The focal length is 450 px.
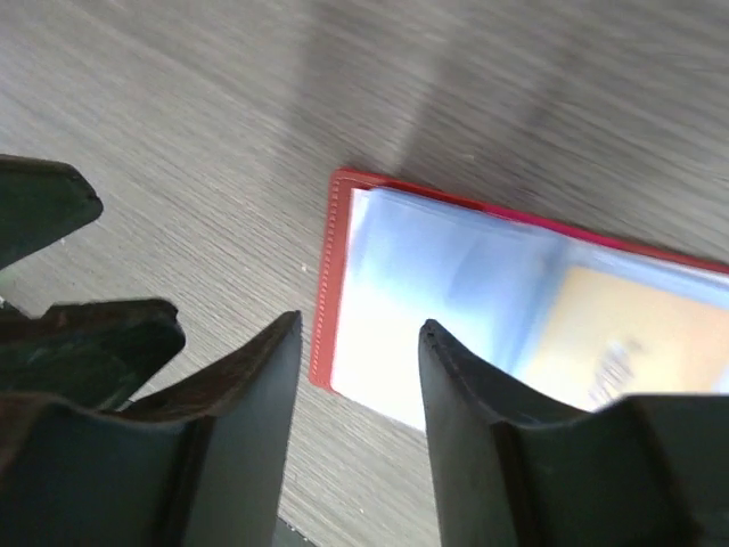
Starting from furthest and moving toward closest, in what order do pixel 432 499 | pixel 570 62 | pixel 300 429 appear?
pixel 300 429 → pixel 432 499 → pixel 570 62

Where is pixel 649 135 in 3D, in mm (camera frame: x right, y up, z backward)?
(79, 39, -124)

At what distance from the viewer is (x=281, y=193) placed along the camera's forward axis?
183 millimetres

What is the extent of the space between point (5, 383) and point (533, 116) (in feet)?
0.460

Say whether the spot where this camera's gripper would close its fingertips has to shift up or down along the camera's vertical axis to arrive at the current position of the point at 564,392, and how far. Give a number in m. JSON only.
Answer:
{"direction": "down", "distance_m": 0.024}

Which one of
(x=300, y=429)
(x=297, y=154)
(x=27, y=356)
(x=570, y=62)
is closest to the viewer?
(x=27, y=356)

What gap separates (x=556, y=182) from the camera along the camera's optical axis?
139 mm

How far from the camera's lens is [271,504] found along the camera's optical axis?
0.353 feet

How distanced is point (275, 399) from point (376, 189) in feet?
0.274

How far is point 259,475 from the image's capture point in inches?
3.75

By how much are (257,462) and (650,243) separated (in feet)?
0.415

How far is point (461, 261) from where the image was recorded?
154 millimetres

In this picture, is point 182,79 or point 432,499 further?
point 432,499

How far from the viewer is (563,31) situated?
0.403 ft

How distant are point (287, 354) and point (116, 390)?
5.0 centimetres

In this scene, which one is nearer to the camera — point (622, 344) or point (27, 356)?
point (27, 356)

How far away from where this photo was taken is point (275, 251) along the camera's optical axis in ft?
0.645

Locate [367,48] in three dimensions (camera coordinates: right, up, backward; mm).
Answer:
(0, 74, -147)

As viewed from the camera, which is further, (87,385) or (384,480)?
(384,480)

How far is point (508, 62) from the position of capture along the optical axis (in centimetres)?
13.1

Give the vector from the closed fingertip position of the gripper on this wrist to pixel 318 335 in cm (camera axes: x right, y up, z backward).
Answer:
(-1.9, -1.0, -5.2)

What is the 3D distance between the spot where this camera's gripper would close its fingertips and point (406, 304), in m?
0.028

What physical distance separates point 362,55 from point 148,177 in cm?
12.3

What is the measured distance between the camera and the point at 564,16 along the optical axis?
121 millimetres

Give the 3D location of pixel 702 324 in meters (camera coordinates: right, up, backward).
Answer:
(0.099, -0.015, -0.130)

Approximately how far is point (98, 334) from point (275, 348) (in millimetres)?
44

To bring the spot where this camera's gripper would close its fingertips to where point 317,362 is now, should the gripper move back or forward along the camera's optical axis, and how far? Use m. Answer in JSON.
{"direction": "forward", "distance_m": 0.059}
